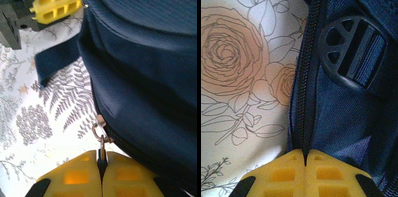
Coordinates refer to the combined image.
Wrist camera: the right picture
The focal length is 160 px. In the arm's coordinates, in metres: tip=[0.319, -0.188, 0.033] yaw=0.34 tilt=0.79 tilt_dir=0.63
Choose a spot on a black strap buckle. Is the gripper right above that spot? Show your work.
Black strap buckle: pixel (354, 53)
Going straight down, the gripper lands at: (284, 144)
Error right in the image: about 0.036 m
Error up in the image: about 0.058 m
Image right, in the arm's axes = (cos(yaw), sin(yaw)) = (cos(0.34), sin(0.34)) = (0.943, 0.333)
Image up, in the arm's axes = (-sin(yaw), cos(yaw)) = (-0.333, 0.943)
Move = error right * image right + error up * image up = 0.036 * (0.943, 0.333) + 0.058 * (-0.333, 0.943) = (0.015, 0.067) m
New position = tip + move = (0.319, -0.188) + (0.015, 0.067) = (0.334, -0.121) m
Distance to move = sqrt(0.015^2 + 0.067^2) = 0.069 m
Lined up (within 0.02 m)? 0.069 >= 0.02, so no
